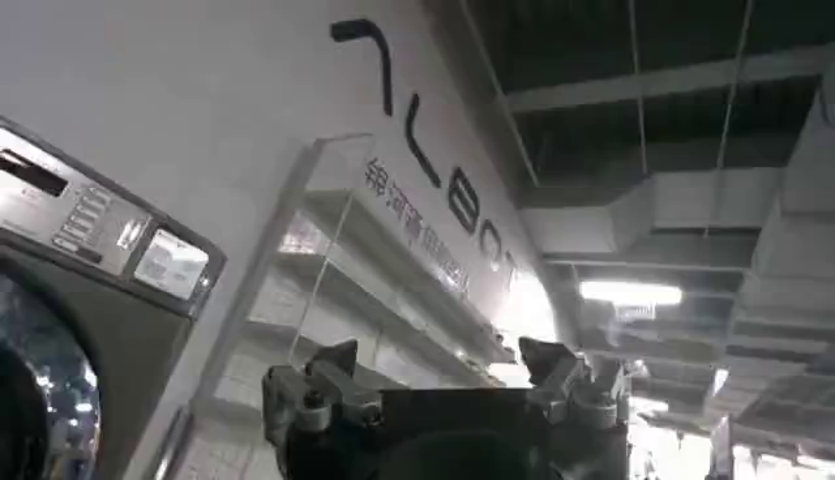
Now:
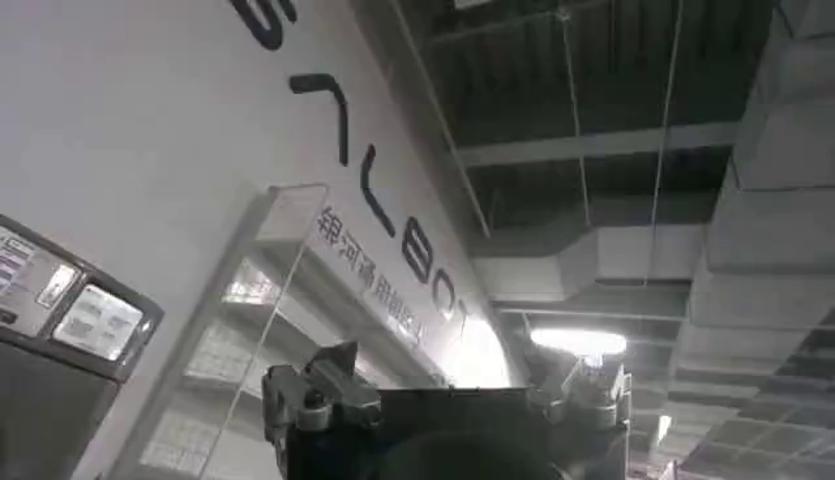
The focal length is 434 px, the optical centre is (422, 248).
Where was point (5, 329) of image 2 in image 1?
[94, 268]
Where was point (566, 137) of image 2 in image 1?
[623, 75]
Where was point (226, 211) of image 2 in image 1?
[276, 165]
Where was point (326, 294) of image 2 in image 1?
[375, 244]
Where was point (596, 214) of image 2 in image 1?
[655, 160]
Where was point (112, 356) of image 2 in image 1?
[185, 296]
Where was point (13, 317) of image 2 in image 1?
[99, 257]
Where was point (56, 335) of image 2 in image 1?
[136, 275]
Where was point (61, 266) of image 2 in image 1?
[135, 212]
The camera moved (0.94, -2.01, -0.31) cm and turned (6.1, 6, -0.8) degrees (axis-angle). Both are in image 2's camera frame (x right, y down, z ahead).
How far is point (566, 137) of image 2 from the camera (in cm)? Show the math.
Same point in image 1: (623, 75)
Lens distortion: small
Corrected for the turn = (623, 75) rotated by (-6.1, -6, 0.8) degrees = (566, 135)
Parallax in y = 135 - 137 = -2 px, too small to triangulate
Depth ≈ 376.0 cm
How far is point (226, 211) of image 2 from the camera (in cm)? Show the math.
Same point in image 1: (276, 165)
Lens distortion: small
Corrected for the turn = (276, 165) rotated by (-6.1, -6, 0.8) degrees = (227, 207)
Parallax in y = 207 - 211 = -4 px, too small to triangulate
Depth ≈ 198.1 cm
